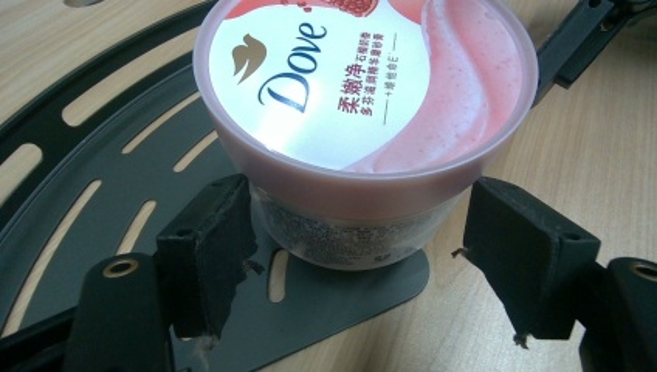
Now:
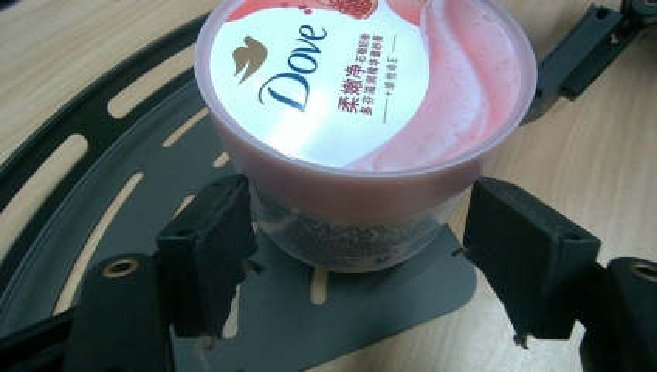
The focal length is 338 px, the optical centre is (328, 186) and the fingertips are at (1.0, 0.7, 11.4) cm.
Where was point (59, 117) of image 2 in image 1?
[10, 124]
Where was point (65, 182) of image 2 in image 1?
[18, 192]
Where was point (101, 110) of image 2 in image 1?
[55, 119]
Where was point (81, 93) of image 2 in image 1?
[34, 100]
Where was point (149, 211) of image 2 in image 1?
[108, 218]
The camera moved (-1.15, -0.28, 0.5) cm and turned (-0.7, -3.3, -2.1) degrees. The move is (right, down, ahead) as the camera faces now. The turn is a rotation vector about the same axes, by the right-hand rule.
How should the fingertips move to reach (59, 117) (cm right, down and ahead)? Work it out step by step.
In image 1: (10, 124)
Lens distortion: small, but the point shifts too little to triangulate reliably
Depth ≈ 17.6 cm
Right of the camera ≈ -14.2 cm
Down from the camera ≈ -3.7 cm
Offset = (right, down, depth) − fingertips = (-14.2, -3.7, 17.6) − (1.0, 0.7, 11.4) = (-15.2, -4.4, 6.2) cm
Between the fingers? no
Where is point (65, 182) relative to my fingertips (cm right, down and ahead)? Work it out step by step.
In image 1: (18, 192)
Lens distortion: small
With the camera's turn undone = (18, 192) rotated by (0.7, 3.3, 2.1) degrees = (52, 177)
Parallax in x = 52 − 65 = -13 px
Pixels from centre = 52 − 328 = -276 px
Depth = (focal length × move right − pixels from centre × move ahead) ÷ parallax = (338 × (-1.15) − (-276) × 0.5) ÷ (-13) = (-388.7 − (-138)) ÷ (-13) = -250.7 ÷ (-13) = 19.3 cm
Right of the camera ≈ -15.2 cm
Down from the camera ≈ -0.3 cm
Offset = (right, down, depth) − fingertips = (-15.2, -0.3, 19.3) − (1.0, 0.7, 11.4) = (-16.2, -1.0, 7.9) cm
Between the fingers? no
